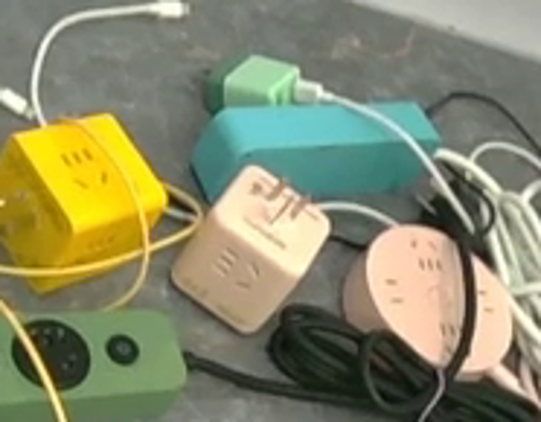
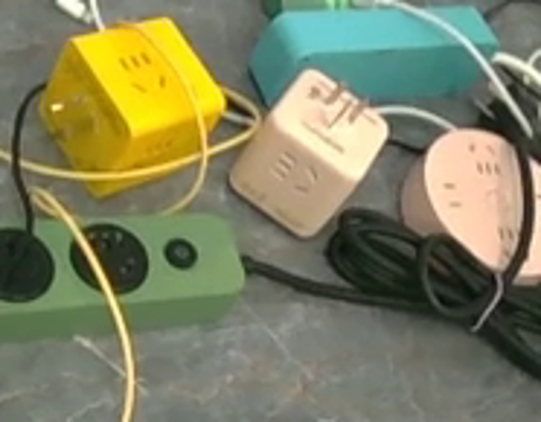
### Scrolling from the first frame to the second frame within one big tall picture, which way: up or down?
down

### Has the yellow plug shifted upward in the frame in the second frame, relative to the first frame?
yes

